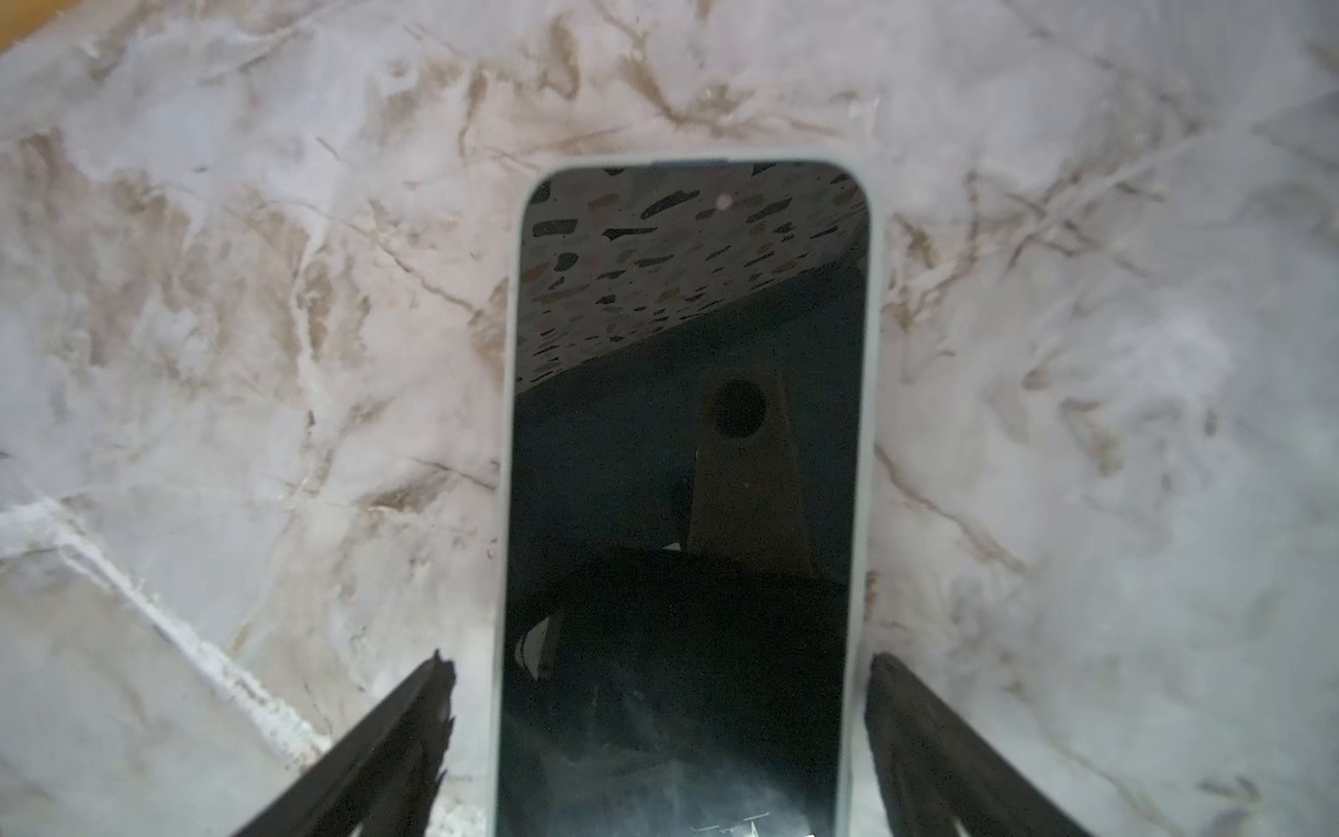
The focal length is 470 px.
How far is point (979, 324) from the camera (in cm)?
9.6
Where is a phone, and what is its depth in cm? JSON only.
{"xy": [694, 321], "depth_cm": 9.9}
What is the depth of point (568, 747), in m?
0.102
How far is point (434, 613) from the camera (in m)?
0.114
